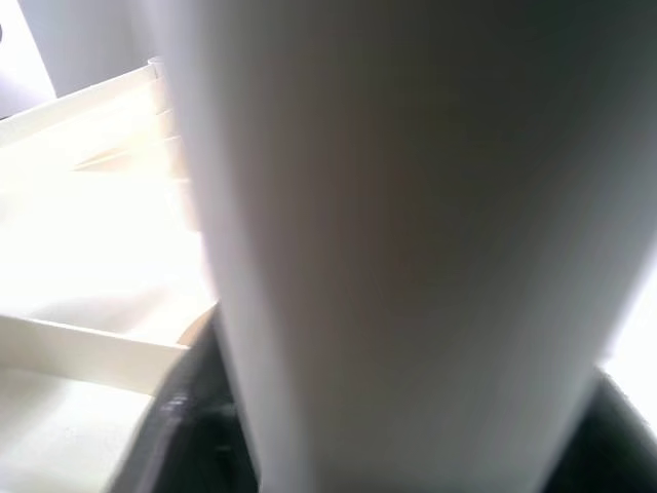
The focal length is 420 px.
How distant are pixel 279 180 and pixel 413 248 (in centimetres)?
1.6

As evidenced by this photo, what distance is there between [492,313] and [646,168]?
0.070ft

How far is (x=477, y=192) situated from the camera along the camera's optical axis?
41 mm

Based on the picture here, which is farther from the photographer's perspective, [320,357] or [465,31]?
[320,357]

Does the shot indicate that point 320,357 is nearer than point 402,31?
No

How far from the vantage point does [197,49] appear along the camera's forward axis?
0.036 meters

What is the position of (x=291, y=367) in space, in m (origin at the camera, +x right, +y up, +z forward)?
(-0.005, -0.018, 0.058)

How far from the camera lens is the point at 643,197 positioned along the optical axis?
43mm

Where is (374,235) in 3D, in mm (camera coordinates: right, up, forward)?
(5, 1, 44)

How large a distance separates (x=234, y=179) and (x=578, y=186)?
36mm

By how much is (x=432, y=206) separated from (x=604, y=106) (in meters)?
0.017

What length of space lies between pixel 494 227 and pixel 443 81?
0.016m

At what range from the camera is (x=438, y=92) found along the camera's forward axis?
36 mm

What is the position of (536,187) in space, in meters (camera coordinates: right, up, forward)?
(0.021, 0.005, 0.041)

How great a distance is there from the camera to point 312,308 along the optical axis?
0.052 metres

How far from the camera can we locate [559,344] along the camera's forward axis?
5.3cm

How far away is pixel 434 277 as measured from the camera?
0.047 metres

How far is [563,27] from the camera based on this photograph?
1.32 inches

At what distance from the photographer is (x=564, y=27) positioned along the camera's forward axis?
33 mm
